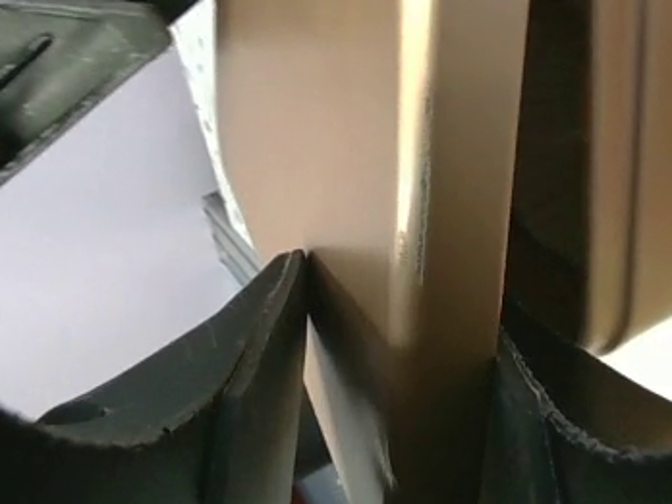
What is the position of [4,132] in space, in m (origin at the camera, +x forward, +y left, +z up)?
(0.243, 0.104, 0.038)

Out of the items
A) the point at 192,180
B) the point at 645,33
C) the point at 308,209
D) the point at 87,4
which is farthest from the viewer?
the point at 192,180

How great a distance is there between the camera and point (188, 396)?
8.2cm

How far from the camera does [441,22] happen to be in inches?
3.16

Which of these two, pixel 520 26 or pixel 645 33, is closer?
pixel 520 26

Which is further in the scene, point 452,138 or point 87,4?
point 87,4

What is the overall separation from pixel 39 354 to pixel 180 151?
23.2 cm

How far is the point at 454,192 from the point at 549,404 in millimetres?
27

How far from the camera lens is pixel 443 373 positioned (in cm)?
10.1

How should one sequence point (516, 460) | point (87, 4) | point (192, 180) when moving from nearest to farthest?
point (516, 460) < point (87, 4) < point (192, 180)

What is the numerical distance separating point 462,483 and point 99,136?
63.1 centimetres

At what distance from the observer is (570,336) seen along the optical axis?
134 millimetres

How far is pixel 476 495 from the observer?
0.108 metres

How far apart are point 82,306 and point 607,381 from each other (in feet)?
2.331

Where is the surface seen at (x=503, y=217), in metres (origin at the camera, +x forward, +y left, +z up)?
(0.092, -0.020, 0.004)

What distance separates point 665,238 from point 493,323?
0.148 feet

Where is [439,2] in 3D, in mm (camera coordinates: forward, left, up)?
(79, -11, 27)

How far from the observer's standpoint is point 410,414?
104 mm

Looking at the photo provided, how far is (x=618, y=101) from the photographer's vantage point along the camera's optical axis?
0.106 m

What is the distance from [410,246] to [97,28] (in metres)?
0.159

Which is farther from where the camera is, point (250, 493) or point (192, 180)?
point (192, 180)

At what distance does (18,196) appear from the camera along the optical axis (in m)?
0.673

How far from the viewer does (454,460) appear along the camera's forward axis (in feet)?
0.353
